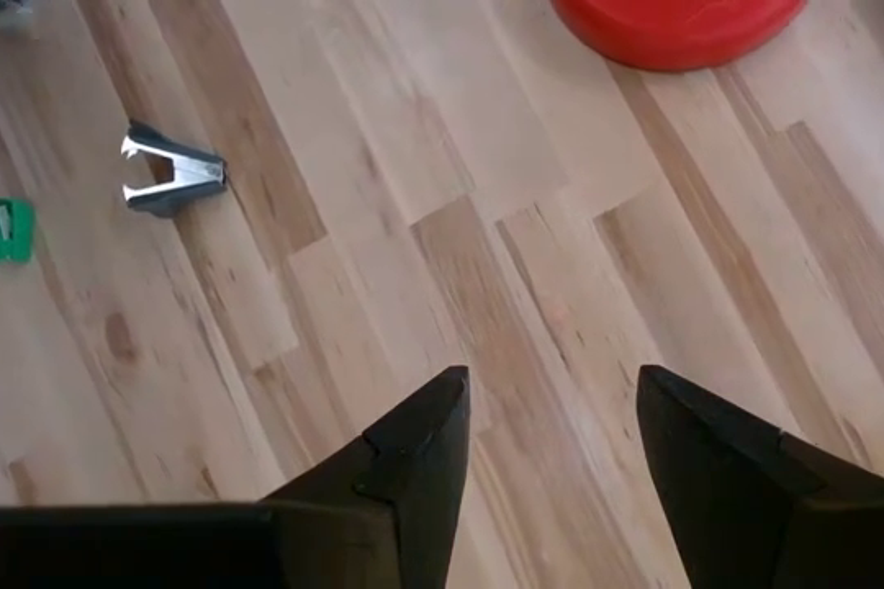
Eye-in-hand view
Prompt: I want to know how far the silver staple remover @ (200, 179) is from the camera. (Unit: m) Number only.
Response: 0.302

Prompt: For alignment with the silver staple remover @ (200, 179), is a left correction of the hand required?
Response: Yes.

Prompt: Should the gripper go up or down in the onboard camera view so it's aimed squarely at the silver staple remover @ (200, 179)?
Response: up

